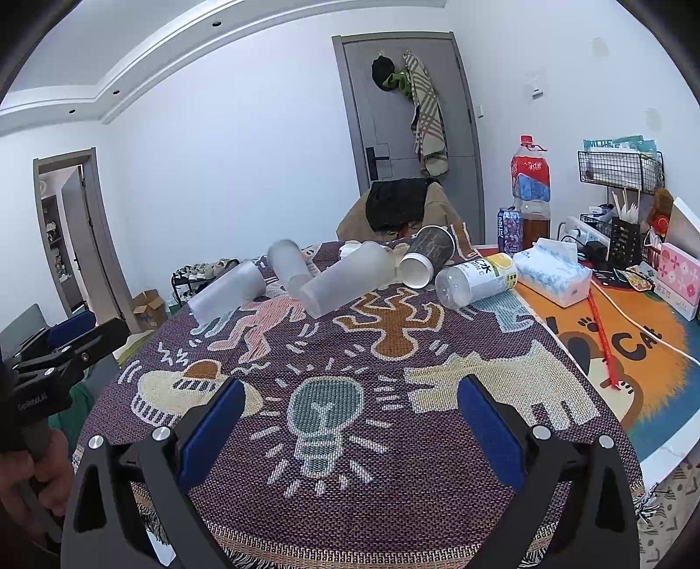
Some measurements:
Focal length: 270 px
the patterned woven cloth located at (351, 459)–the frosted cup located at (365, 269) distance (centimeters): 31
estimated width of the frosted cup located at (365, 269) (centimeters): 7
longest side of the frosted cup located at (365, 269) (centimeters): 17
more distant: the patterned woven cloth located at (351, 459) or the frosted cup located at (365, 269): frosted cup
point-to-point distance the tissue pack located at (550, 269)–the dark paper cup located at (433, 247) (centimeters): 21
